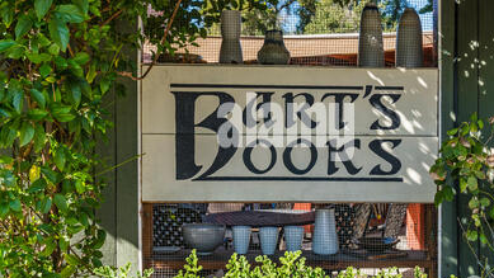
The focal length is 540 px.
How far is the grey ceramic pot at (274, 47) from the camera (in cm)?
298.8
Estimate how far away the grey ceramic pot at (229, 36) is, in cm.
299.0
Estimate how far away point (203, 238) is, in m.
2.93
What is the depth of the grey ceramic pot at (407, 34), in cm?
302.3
